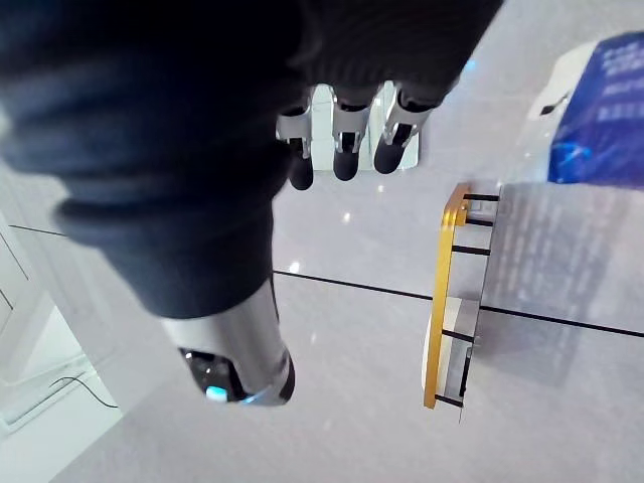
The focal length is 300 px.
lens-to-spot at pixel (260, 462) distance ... 0.925 meters.
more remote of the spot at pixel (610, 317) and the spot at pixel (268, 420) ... The spot at pixel (268, 420).
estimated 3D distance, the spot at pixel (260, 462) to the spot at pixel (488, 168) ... 0.992 meters.
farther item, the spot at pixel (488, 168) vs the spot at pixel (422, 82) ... The spot at pixel (488, 168).
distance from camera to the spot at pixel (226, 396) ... 0.155 meters.
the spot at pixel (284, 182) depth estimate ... 0.083 meters.
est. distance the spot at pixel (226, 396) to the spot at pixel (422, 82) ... 0.156 meters.
